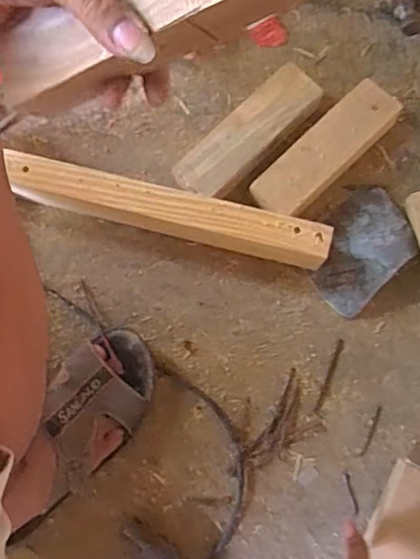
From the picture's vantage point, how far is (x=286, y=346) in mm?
636

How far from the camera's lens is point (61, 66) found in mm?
300

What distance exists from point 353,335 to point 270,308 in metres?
0.099

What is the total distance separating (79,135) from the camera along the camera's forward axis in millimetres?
690

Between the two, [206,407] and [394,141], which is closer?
[206,407]

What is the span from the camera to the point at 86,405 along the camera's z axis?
1.875 feet

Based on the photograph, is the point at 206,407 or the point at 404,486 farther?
the point at 206,407

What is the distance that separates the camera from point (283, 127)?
64.4 cm

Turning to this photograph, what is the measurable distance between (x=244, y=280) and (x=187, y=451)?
0.204m

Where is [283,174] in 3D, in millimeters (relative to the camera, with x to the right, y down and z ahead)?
(83, -119, 631)

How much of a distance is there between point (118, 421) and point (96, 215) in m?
0.241

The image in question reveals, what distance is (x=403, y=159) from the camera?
2.230 feet

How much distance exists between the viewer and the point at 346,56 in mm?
710

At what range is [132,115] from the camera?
69.6 centimetres

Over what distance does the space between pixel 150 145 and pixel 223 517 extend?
0.439 m

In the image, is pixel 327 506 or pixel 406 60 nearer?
pixel 327 506

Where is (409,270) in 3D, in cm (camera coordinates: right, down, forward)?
(23.1, -1.1, 65.0)

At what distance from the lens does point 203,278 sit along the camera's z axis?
25.54 inches

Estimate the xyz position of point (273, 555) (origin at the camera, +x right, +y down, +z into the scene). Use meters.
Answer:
(0.068, 0.296, 0.594)

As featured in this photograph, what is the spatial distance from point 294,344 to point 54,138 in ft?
1.271

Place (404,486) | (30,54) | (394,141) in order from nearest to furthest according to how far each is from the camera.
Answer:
1. (30,54)
2. (404,486)
3. (394,141)

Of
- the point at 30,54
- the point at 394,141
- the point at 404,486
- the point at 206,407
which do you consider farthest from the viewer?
the point at 394,141

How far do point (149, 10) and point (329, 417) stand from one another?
1.570 ft
